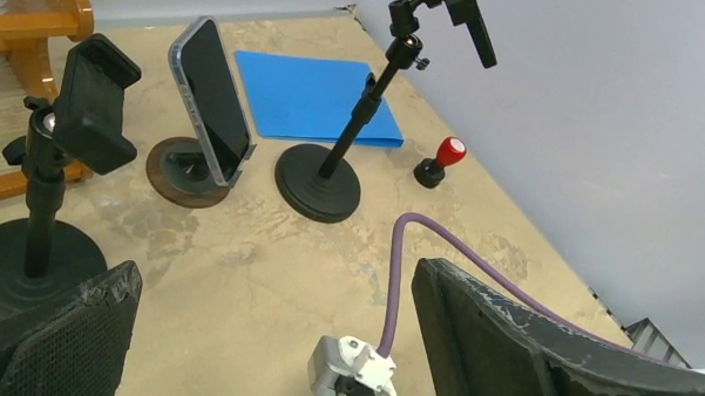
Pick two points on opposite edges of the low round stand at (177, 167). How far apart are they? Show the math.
Physical size ≈ 9.0 cm
Edge pixels: (160, 141), (204, 208)
Size in pixels = √((204 - 160)² + (208 - 141)²) = 80 px
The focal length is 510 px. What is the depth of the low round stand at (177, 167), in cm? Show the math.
Distance from the camera = focal length × physical size / size in pixels = 510 × 9.0 / 80 = 57.4 cm
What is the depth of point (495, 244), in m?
0.71
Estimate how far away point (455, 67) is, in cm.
86.8
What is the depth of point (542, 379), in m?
0.08
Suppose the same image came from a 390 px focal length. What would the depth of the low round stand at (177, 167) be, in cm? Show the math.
Distance from the camera = focal length × physical size / size in pixels = 390 × 9.0 / 80 = 43.9 cm
